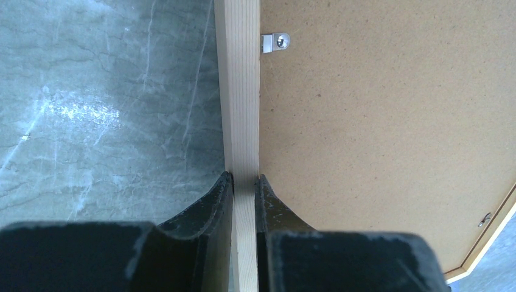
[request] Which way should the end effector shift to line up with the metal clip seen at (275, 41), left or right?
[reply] right
